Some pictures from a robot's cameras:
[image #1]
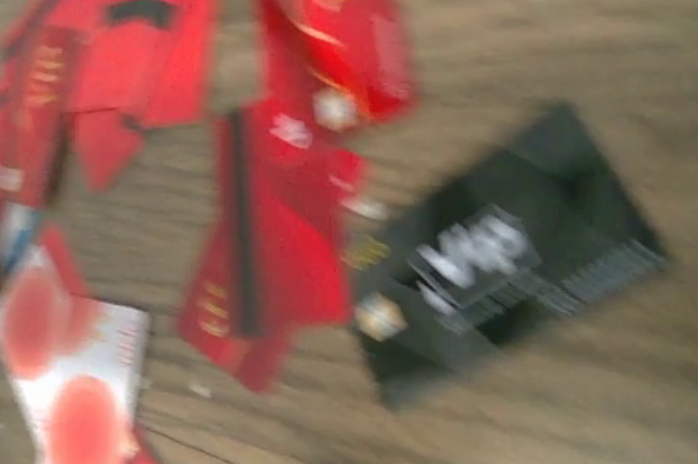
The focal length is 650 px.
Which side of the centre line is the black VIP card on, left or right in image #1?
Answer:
right
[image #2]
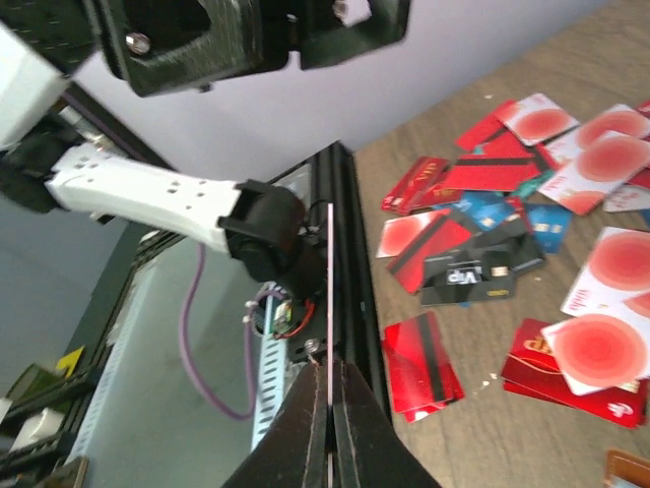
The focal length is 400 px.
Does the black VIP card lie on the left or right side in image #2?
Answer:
right
